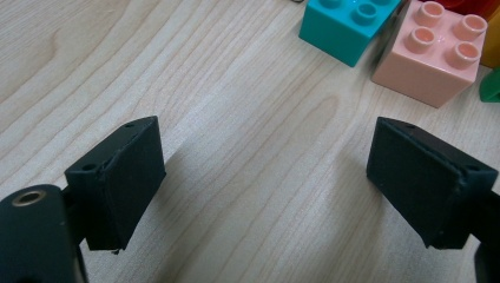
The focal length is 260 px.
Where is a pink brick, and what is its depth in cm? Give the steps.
Location: (433, 53)
Edge pixels: (394, 36), (477, 70)
Size in pixels = sqrt((477 - 394)^2 + (70 - 36)^2) = 90 px
Actual size: about 3.4 cm
Distance = focal length * actual size / size in pixels = 260 * 3.4 / 90 = 9.8 cm
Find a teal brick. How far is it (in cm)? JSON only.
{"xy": [347, 22], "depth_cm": 10.8}
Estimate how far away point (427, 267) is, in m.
0.089
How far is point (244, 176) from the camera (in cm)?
10.1
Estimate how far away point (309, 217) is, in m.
0.095
